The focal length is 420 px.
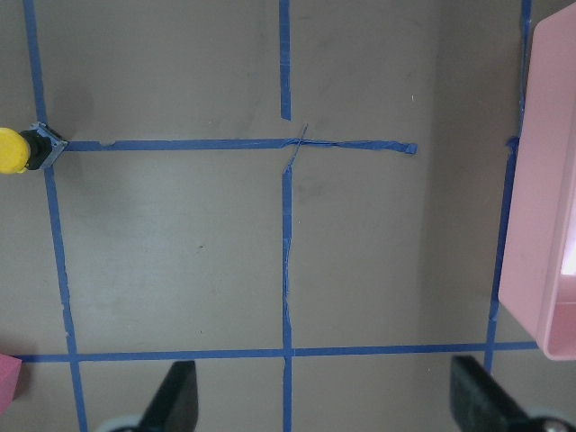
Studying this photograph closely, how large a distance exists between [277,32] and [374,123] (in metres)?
0.130

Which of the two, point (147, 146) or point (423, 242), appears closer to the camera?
point (147, 146)

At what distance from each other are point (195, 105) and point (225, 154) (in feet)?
0.182

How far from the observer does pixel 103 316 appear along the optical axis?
461 mm

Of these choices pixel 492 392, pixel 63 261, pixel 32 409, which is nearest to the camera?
pixel 492 392

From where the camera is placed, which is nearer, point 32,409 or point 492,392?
point 492,392

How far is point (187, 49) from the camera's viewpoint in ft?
1.321

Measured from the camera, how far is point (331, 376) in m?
0.486

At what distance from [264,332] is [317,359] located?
70mm

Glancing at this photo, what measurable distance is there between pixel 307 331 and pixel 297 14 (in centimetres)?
33.2

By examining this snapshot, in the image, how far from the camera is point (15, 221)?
1.428ft

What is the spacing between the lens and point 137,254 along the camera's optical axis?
0.447 meters

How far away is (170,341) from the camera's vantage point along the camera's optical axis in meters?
0.470

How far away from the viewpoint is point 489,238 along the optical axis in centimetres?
45.5

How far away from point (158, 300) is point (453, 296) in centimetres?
32.8

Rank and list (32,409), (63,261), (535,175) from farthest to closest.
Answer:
1. (32,409)
2. (63,261)
3. (535,175)

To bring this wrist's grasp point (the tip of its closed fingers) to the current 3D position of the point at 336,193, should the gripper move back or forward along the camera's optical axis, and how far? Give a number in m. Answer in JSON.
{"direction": "forward", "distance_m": 0.278}

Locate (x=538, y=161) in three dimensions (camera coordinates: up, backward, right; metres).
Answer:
(0.053, -0.396, 0.237)

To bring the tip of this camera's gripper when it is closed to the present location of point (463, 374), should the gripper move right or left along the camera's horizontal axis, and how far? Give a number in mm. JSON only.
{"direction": "right", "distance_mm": 44}

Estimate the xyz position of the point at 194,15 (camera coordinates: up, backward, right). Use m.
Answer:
(0.192, -0.396, -0.089)

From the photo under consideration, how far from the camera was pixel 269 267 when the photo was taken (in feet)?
1.492

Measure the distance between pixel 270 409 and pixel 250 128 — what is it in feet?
1.067

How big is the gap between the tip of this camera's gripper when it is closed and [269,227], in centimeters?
29.0

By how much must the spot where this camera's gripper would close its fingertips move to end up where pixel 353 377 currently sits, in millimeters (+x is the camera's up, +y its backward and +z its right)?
(-129, -327, 63)

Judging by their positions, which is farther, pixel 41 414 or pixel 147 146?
pixel 41 414

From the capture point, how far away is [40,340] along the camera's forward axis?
1.527ft

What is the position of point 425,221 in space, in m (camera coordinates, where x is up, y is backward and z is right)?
(-0.005, -0.449, 0.146)
